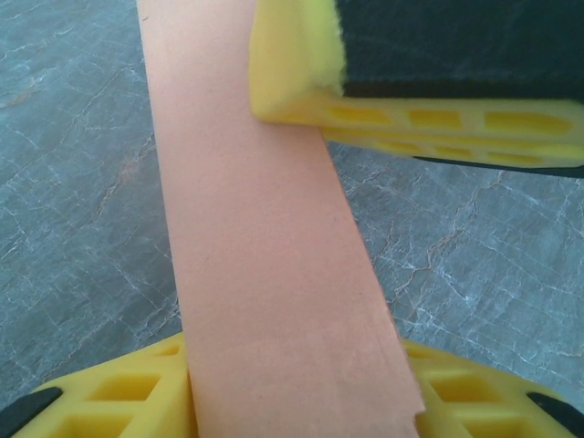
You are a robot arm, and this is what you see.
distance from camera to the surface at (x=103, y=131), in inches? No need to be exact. ~9 inches.
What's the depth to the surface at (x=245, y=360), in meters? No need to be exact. ~0.06 meters.
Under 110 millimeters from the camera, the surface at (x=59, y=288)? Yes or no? No.
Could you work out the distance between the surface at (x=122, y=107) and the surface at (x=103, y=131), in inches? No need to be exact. ~1 inch.
